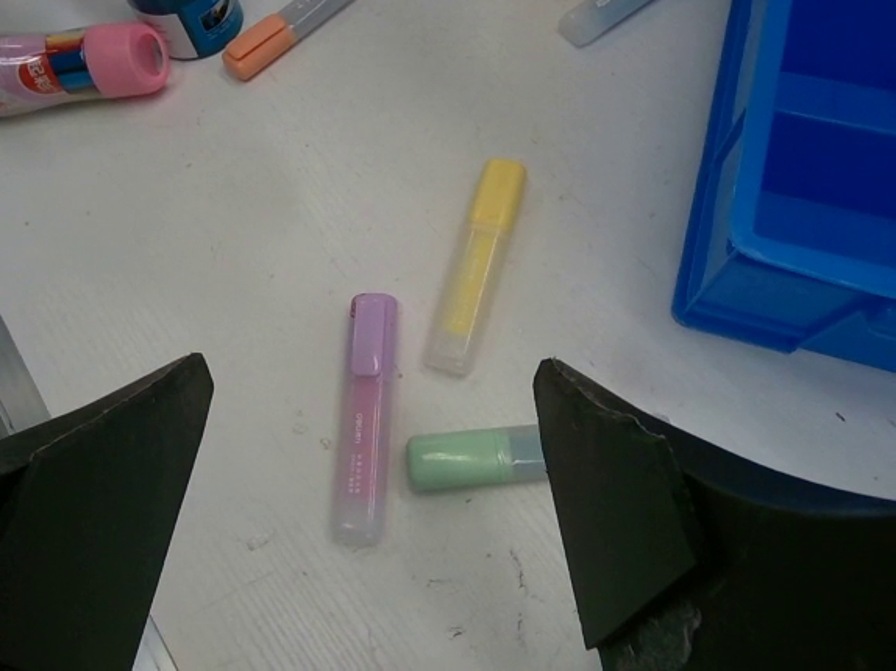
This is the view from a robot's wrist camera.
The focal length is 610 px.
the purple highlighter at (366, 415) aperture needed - 20 millimeters
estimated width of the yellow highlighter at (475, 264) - 21 millimeters
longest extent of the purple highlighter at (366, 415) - 116 millimeters
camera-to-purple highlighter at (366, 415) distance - 282 millimeters
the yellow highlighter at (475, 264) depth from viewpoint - 304 millimeters
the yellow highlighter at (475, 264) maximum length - 118 millimeters
